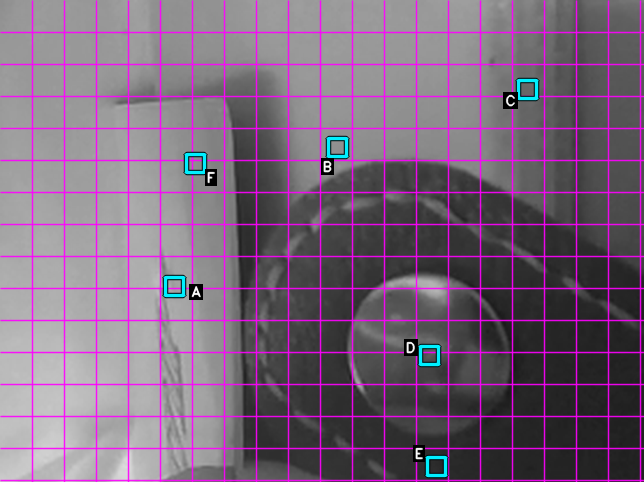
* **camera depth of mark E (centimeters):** 5.7
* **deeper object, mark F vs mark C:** mark F
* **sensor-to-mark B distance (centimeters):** 8.5
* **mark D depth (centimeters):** 5.5
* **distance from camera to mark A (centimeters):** 10.3
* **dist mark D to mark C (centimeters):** 2.8
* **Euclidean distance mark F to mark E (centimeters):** 4.9
